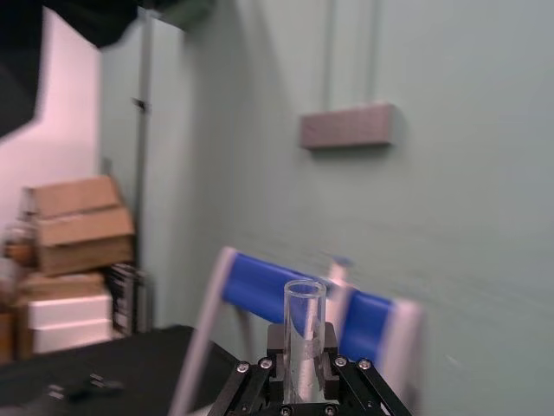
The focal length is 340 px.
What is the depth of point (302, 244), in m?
0.966
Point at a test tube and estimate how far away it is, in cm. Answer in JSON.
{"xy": [300, 333], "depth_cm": 14.7}
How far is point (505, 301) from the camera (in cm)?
60.3
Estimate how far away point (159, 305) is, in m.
1.672
